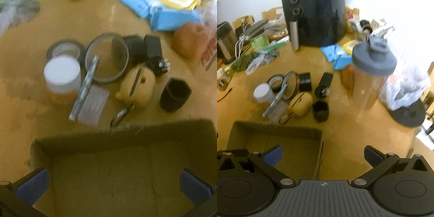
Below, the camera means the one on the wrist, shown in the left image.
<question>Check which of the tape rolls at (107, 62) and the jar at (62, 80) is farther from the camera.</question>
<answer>the tape rolls</answer>
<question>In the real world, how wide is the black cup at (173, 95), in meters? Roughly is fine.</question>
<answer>about 0.04 meters</answer>
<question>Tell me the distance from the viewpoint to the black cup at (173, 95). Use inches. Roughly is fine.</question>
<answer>about 13 inches</answer>
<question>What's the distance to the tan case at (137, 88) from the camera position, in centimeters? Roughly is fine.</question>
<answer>about 31 centimeters</answer>
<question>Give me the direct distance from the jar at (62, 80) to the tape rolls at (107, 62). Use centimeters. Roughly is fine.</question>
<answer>about 13 centimeters</answer>
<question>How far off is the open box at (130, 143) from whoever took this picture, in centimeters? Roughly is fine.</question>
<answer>about 29 centimeters</answer>
